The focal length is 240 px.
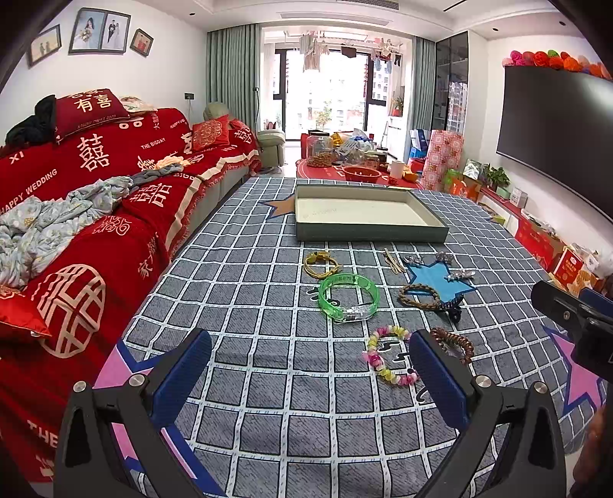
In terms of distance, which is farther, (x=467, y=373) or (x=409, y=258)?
(x=409, y=258)

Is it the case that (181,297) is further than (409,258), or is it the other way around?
(409,258)

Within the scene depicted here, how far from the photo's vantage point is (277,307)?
0.273 m

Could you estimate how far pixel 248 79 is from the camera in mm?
2574

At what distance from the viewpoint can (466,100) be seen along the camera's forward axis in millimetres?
1823

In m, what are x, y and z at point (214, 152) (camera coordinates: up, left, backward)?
(0.880, 0.762, -1.645)

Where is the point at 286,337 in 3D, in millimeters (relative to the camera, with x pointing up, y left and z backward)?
(-78, 24, -238)

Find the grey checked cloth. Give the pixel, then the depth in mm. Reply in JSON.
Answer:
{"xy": [291, 383], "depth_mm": 195}

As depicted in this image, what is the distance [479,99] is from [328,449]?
10.753ft

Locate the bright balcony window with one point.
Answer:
(325,88)

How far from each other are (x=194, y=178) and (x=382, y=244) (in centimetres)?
118.0

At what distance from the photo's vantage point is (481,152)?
208.0 centimetres

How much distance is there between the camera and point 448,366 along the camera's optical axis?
71 mm

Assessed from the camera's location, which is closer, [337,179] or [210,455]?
[210,455]

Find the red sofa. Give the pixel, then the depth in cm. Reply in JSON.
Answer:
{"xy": [131, 244], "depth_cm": 67.4}

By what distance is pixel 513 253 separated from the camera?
0.395 m

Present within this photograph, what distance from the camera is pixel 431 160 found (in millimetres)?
2330

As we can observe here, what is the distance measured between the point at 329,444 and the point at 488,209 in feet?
7.793

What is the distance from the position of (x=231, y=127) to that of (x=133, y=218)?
2.126 meters

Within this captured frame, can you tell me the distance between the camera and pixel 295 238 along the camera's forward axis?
0.401 meters
